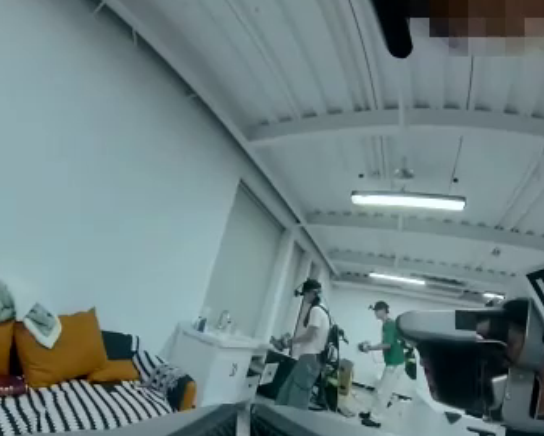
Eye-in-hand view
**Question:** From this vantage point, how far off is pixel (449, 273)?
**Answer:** Approximately 4.218 metres.

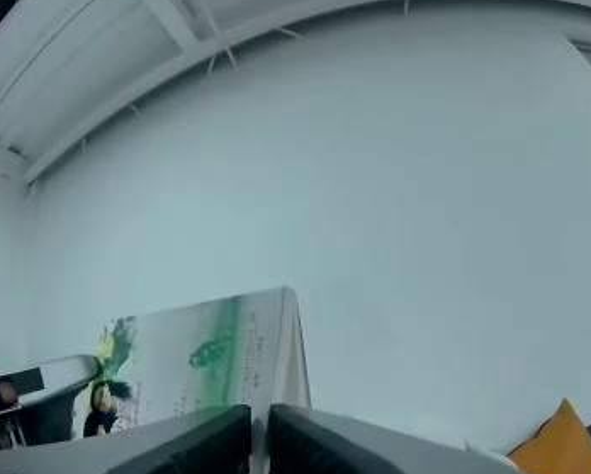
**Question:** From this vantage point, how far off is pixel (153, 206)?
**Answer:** Approximately 1.170 metres.

